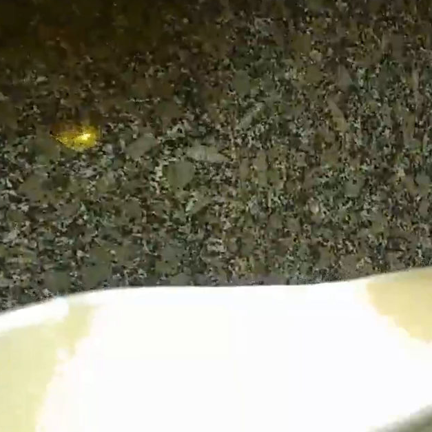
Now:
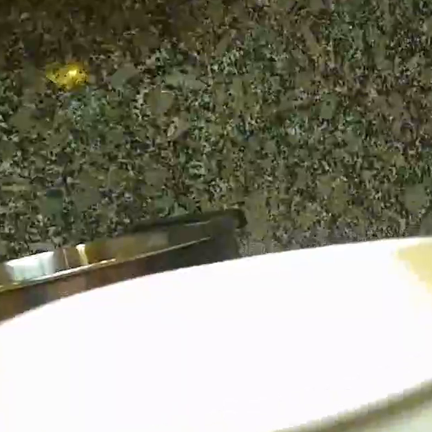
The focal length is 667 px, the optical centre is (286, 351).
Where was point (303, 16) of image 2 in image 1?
[331, 91]
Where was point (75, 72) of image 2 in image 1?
[91, 140]
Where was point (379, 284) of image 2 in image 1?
moved
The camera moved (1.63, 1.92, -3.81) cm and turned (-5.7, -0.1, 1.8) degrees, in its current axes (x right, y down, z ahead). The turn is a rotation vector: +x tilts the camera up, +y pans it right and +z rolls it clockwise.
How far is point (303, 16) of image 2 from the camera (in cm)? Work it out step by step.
Same point in image 1: (331, 91)
Lens distortion: too large to triangulate
Depth by eye ≈ 56.9 cm
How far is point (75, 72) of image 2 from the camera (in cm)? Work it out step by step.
Same point in image 1: (91, 140)
Lens distortion: too large to triangulate
Depth by eye ≈ 49.5 cm
